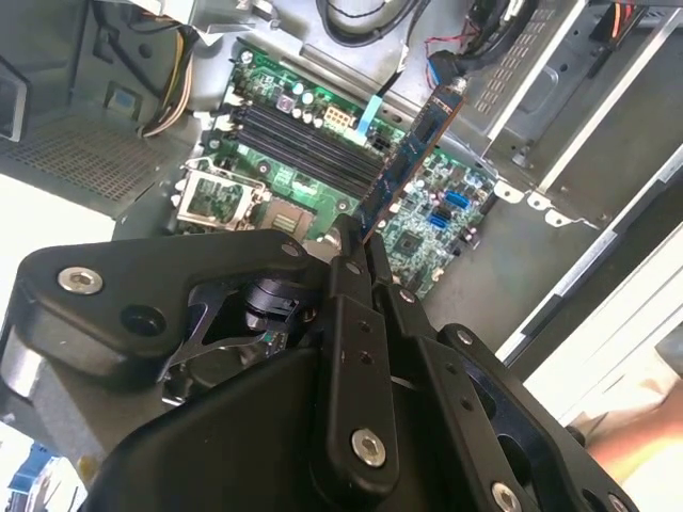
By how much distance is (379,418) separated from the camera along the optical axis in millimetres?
69

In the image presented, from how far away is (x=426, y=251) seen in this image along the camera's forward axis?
398 millimetres

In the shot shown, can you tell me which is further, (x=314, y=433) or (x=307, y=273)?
(x=307, y=273)

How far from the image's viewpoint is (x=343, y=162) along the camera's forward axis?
34.9 cm

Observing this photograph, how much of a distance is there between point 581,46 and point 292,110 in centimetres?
22.9

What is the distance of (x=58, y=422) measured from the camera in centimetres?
6.5

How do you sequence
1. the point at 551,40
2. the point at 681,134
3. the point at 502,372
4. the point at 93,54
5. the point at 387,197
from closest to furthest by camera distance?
the point at 502,372
the point at 387,197
the point at 551,40
the point at 681,134
the point at 93,54

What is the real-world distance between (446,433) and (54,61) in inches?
13.85

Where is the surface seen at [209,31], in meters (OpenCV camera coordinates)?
(-0.060, -0.102, 0.191)

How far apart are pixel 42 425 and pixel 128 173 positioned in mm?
227

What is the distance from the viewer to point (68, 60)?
1.019 feet

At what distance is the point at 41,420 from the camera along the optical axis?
0.073m

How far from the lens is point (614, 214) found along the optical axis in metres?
0.232

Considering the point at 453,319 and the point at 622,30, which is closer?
the point at 622,30

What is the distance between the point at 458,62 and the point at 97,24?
10.29 inches

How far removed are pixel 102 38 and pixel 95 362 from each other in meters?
0.336

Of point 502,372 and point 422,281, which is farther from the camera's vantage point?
point 422,281

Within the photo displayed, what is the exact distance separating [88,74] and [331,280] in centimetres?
32.3

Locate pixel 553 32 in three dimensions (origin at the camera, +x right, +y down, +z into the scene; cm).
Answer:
(10.5, -11.0, 20.5)

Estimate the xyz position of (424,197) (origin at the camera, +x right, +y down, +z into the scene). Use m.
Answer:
(0.074, -0.051, 0.372)

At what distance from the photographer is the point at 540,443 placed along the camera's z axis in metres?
0.088

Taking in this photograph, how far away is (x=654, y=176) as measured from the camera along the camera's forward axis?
0.213m

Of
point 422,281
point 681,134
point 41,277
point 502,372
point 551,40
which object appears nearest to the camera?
point 41,277
